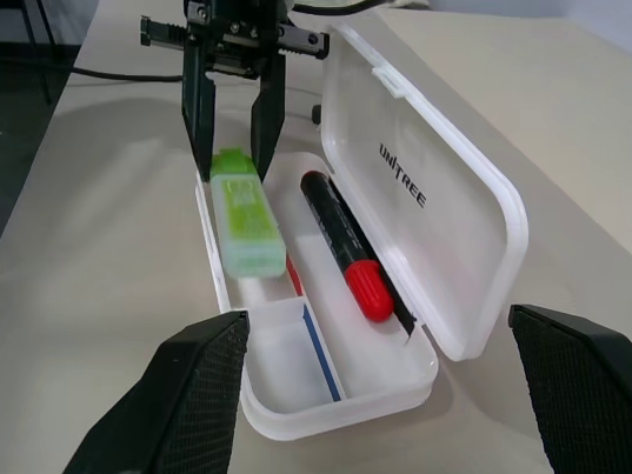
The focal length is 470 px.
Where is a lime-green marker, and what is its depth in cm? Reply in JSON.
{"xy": [252, 247], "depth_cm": 21.8}
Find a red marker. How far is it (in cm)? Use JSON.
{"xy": [359, 271], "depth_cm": 24.2}
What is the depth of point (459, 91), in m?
0.496
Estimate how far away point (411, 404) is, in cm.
20.7
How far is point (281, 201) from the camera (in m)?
0.312
